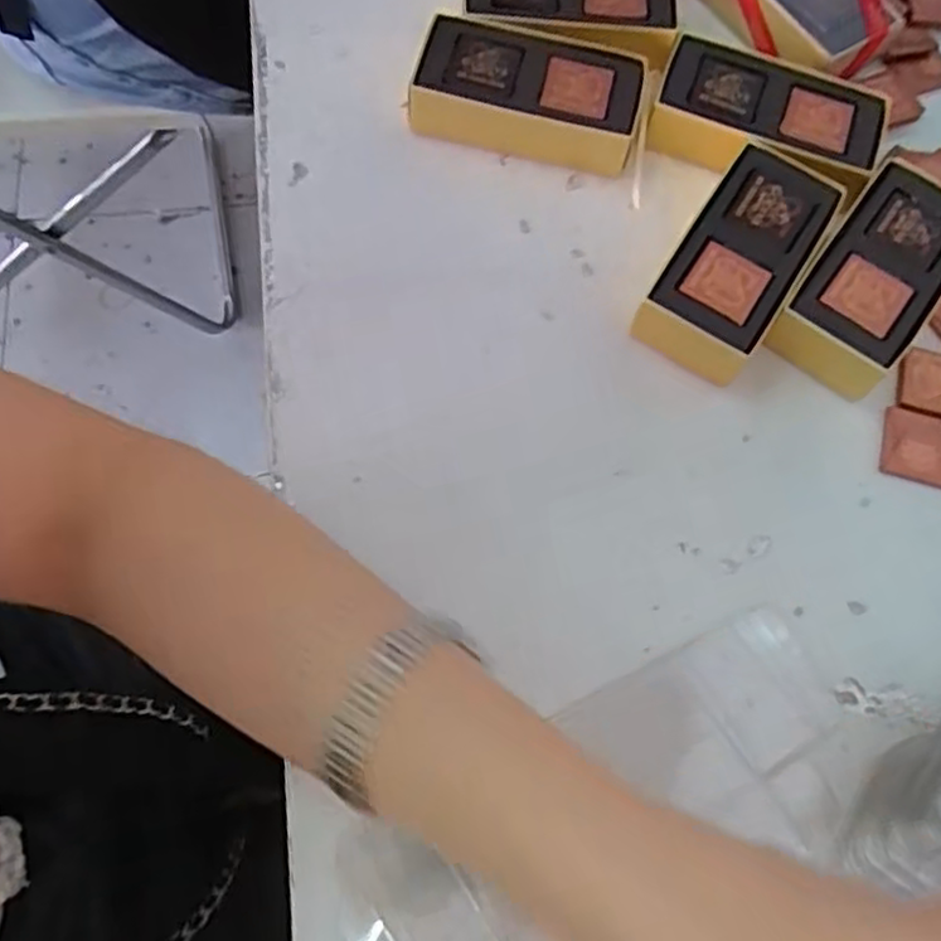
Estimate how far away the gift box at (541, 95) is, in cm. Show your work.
Endpoints: (413, 71), (642, 124)
True span ~ 12.2 cm
Span in pixels = sqrt((642 - 413)**2 + (124 - 71)**2) = 235 px
Focal length ~ 830 px
Depth = focal length * true span / span in pixels = 830 * 12.2 / 235 = 43.1 cm
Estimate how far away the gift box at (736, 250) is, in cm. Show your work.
Endpoints: (800, 165), (675, 363)
True span ~ 11.3 cm
Span in pixels = sqrt((800 - 675)**2 + (363 - 165)**2) = 234 px
Depth = focal length * true span / span in pixels = 830 * 11.3 / 234 = 40.1 cm
